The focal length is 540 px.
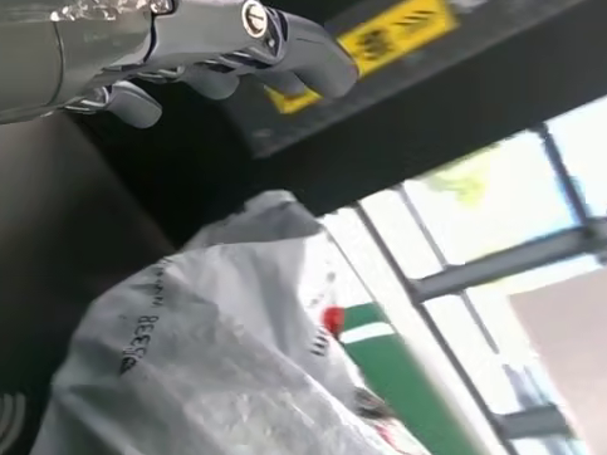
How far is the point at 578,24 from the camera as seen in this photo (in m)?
0.227

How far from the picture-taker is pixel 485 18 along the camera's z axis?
0.230m

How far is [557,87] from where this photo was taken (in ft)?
0.794

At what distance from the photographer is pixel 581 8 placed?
22.4 cm
